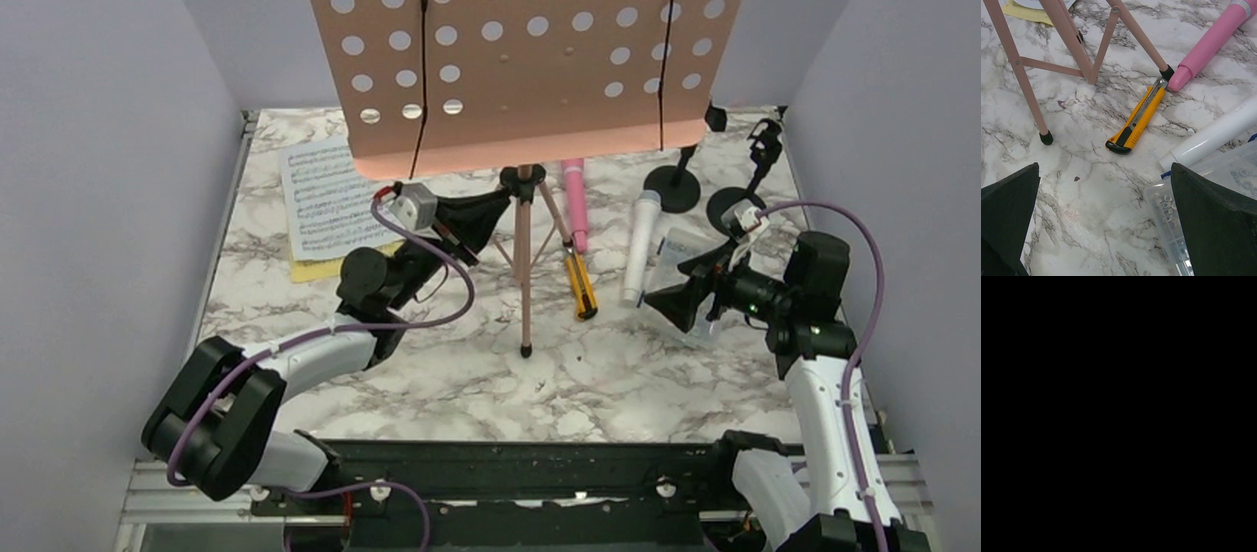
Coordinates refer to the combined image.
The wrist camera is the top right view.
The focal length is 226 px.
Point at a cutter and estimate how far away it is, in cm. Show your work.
Position in the image: (1136, 118)
Edge pixels: (1114, 151), (1167, 84)
Apparent span = √((1167 - 1114)² + (151 - 84)²) = 85 px
Physical span ≈ 13.8 cm
Distance from the camera = focal length × physical span / apparent span = 226 × 13.8 / 85 = 36.7 cm
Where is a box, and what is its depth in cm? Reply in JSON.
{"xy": [1244, 178], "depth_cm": 27.6}
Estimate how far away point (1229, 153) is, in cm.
27.1
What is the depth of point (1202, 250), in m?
0.096
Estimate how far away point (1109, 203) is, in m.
0.323
